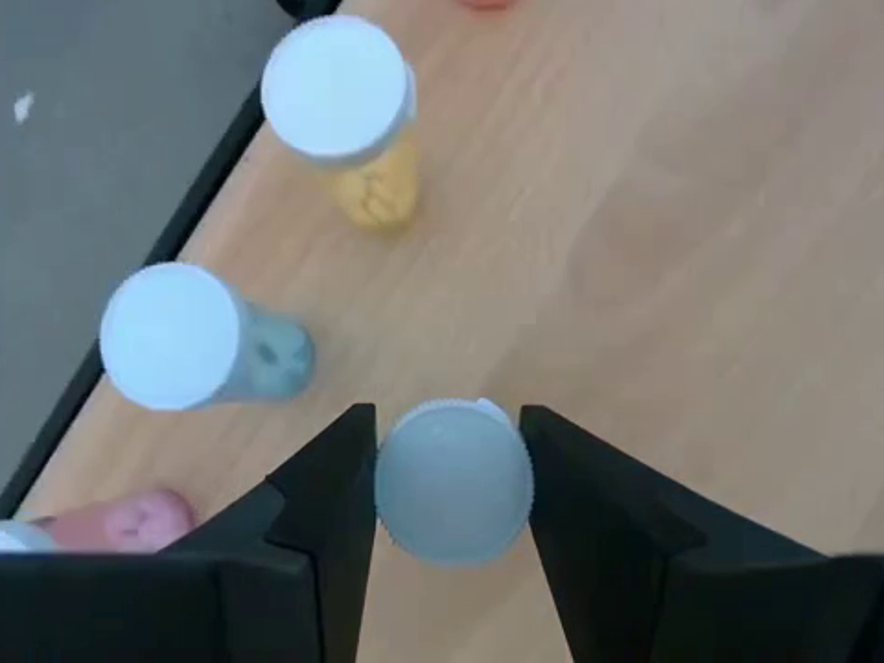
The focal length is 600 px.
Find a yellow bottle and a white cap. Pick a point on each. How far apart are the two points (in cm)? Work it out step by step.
Yellow bottle: pixel (337, 80), depth ≈ 10.4 cm
White cap: pixel (455, 488), depth ≈ 9.2 cm
Gap across the image ≈ 7.1 cm
Depth gap = 10.4 - 9.2 = 1.2 cm
Straight-line distance = sqrt(gap across the image^2 + depth gap^2) = sqrt(7.1^2 + 1.2^2) = 7.2 cm
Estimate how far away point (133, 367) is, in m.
0.100
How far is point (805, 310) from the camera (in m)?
0.149
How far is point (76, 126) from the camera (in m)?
1.147
